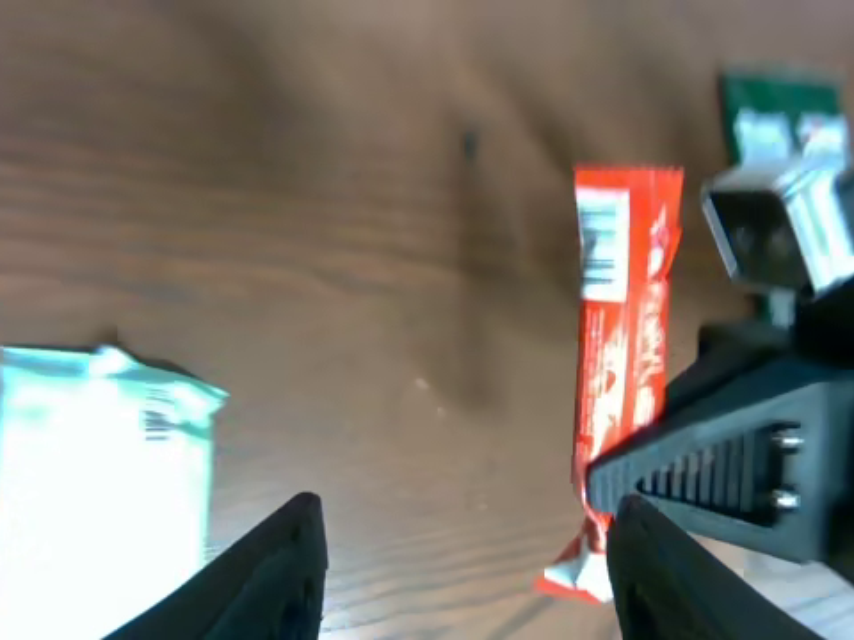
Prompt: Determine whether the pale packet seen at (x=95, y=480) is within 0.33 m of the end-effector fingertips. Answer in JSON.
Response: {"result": true}

